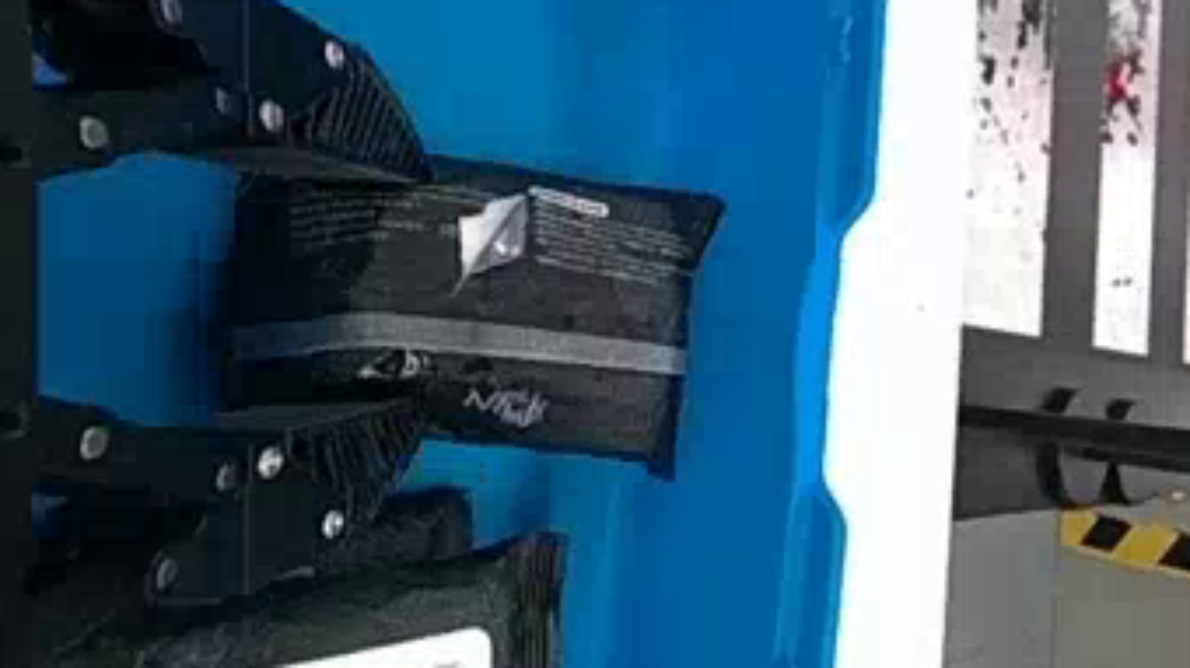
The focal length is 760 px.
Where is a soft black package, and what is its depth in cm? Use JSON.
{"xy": [477, 292], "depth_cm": 18.1}
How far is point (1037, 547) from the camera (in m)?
2.010
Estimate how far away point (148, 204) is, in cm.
16.9
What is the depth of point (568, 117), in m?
0.239
